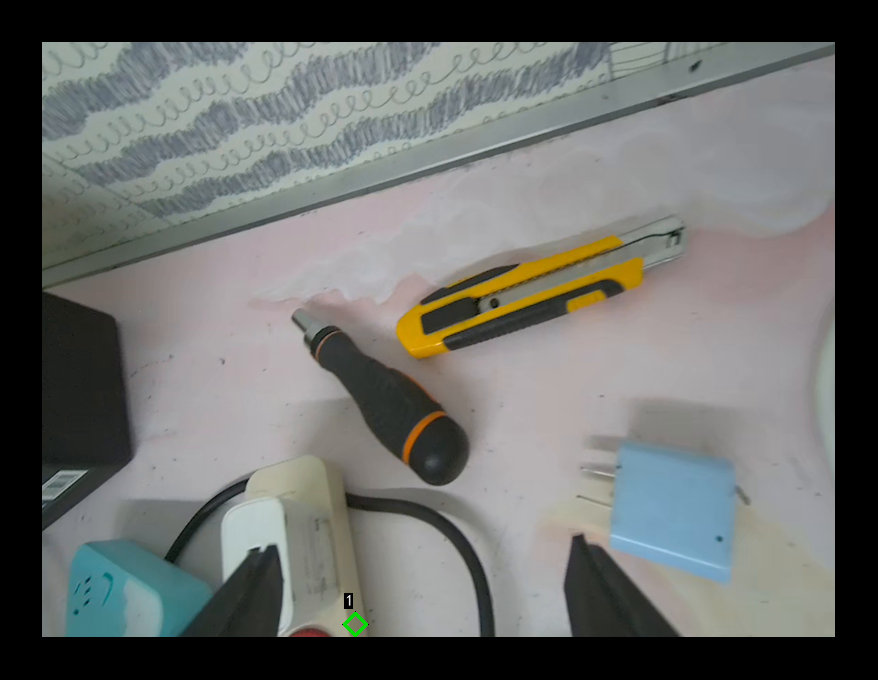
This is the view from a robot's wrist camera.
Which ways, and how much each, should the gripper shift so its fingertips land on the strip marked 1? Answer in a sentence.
Move the gripper 3.3 centimeters left, 14.8 centimeters down and 8.0 centimeters forward.

